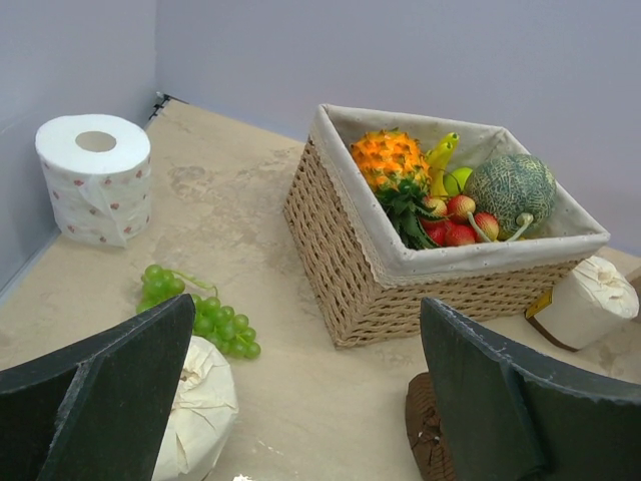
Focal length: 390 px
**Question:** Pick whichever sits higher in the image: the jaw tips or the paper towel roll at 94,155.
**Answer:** The paper towel roll at 94,155.

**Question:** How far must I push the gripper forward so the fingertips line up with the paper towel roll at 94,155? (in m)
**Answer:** 0.263 meters.

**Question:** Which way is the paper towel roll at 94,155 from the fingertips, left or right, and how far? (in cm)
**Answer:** Left: 23.6 centimeters.

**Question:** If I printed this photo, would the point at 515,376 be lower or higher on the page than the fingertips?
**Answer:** Lower.

